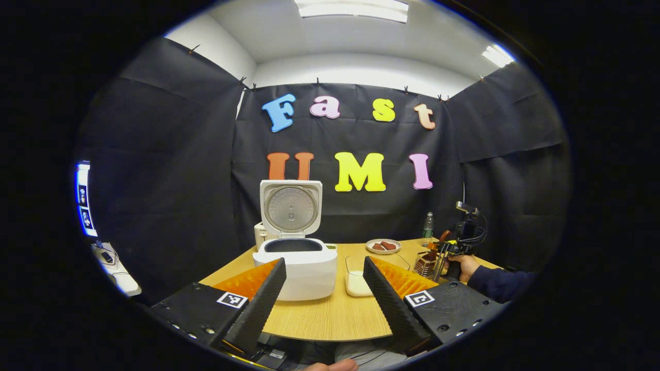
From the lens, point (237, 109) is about 97.0 cm away.
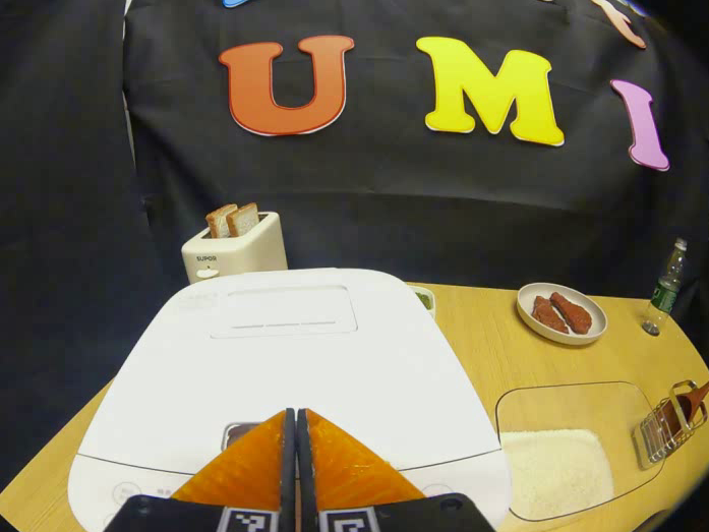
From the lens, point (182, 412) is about 14.8 cm away.
